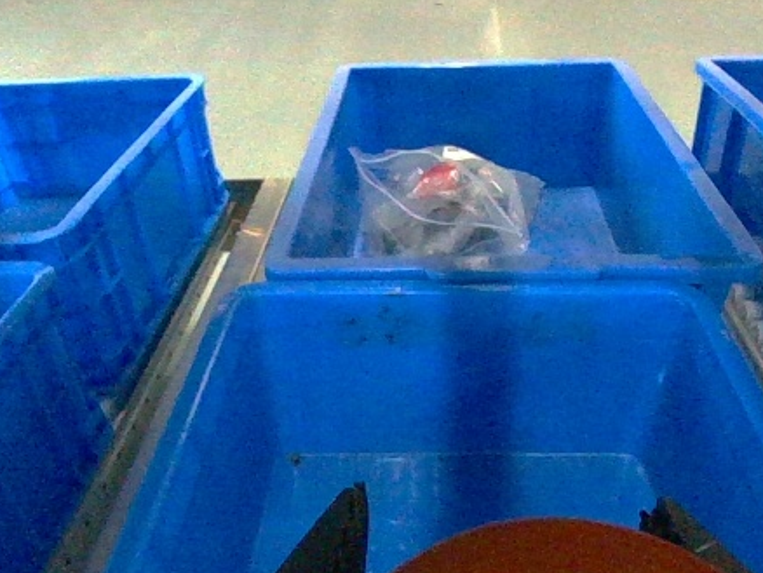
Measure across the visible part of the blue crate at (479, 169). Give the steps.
Physical size ~ 35.3 cm
Opposite edges: (302, 163), (708, 179)
Size in the image = sqrt((708 - 302)**2 + (179 - 163)**2) = 406 px
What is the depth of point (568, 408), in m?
0.523
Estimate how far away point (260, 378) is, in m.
0.492
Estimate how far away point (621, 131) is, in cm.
78.8
